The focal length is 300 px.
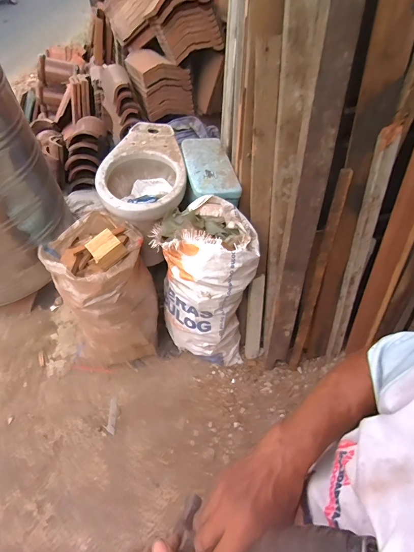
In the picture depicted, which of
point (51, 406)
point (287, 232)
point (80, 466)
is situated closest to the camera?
point (287, 232)

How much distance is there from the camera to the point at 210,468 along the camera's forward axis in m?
1.182

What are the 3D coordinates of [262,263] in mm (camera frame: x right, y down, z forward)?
(232, -54, 1239)

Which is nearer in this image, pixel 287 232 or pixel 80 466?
pixel 287 232

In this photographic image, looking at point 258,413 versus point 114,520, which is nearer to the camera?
point 114,520

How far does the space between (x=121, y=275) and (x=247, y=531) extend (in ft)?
2.766

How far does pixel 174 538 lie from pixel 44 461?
1087 mm

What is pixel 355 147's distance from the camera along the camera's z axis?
919 mm

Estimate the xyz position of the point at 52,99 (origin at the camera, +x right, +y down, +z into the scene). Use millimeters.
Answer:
(-1113, -1270, 2140)

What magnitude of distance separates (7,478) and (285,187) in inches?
59.98

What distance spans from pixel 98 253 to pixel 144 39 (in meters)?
1.324

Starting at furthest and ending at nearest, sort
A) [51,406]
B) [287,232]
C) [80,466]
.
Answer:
[51,406] > [80,466] > [287,232]

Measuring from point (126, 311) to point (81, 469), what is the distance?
0.681 meters

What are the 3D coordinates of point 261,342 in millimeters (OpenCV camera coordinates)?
(263, 322, 1447)

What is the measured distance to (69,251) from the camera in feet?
3.480

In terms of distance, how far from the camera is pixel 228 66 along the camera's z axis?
1187mm

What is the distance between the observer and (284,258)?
1115 millimetres

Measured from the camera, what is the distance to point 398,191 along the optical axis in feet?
3.483

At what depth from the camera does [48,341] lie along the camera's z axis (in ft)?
4.954

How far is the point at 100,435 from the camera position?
1.268 metres

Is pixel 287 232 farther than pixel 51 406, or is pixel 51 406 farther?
pixel 51 406

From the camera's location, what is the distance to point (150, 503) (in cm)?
112.3

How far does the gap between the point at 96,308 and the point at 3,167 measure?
0.757 meters
